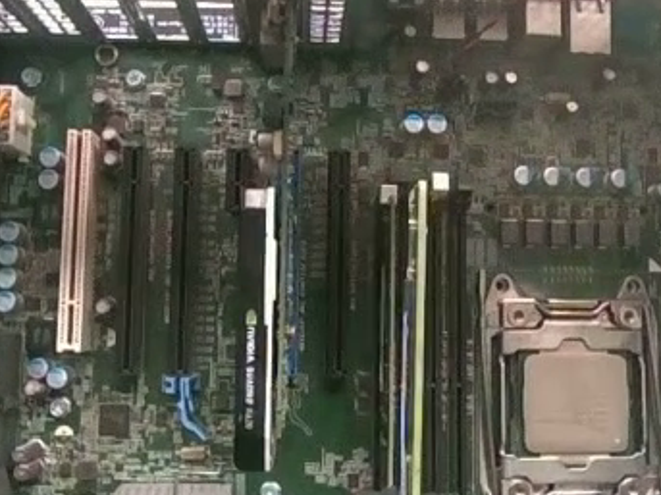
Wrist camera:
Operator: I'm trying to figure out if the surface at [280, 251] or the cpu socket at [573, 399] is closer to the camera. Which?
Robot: The surface at [280, 251] is closer to the camera.
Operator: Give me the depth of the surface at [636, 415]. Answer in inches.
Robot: Around 12.1 inches.
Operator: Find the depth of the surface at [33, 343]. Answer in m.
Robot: Roughly 0.298 meters.
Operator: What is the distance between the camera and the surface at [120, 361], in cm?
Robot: Looks like 29.5 centimeters.
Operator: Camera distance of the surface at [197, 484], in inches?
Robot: Approximately 11.8 inches.
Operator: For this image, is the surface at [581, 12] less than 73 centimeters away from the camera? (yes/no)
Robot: yes
